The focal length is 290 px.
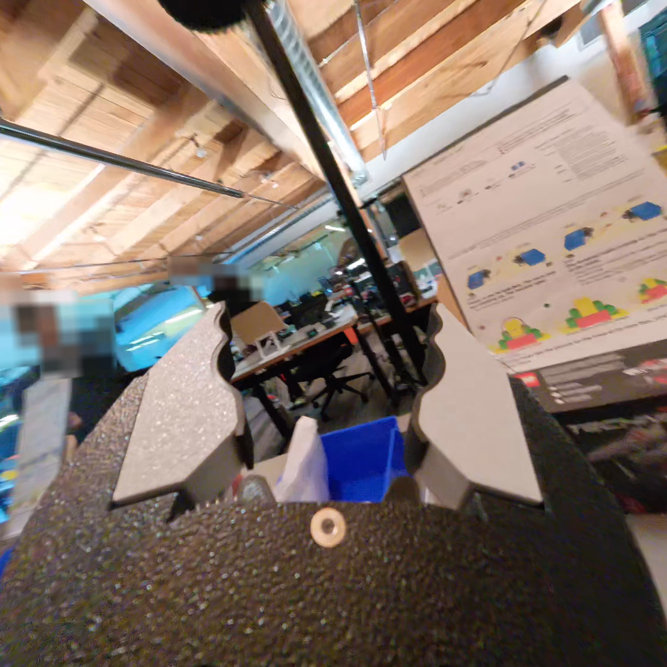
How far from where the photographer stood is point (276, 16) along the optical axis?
179.1 centimetres

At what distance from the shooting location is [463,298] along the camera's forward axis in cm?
45.8

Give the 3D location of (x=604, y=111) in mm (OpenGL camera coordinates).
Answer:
(396, 323, -419)

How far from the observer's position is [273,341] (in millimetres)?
2062

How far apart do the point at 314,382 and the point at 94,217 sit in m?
4.011

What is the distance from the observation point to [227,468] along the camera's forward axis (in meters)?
0.068

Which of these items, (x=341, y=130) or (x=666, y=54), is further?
(x=666, y=54)

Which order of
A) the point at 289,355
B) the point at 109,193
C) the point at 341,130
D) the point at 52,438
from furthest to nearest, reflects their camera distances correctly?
1. the point at 341,130
2. the point at 109,193
3. the point at 289,355
4. the point at 52,438

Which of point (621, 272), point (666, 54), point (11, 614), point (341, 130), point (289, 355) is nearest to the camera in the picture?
point (11, 614)

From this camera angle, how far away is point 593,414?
0.285 metres

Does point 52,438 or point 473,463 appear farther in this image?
point 52,438

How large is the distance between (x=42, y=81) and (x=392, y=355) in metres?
2.985

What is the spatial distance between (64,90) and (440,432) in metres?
3.767

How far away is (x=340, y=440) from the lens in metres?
0.551

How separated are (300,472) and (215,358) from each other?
15.69 inches

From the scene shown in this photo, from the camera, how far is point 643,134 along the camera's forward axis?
1.557 meters

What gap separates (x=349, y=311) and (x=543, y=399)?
5.891 feet

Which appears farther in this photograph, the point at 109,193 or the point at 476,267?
the point at 109,193

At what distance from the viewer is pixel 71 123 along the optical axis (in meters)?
2.624

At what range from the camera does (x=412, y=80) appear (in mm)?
4382

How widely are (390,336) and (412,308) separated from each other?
232 millimetres

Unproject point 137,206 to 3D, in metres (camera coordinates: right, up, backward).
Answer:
(-3.057, 1.969, -4.428)

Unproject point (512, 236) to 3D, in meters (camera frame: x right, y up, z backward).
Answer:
(0.274, 0.147, -0.439)
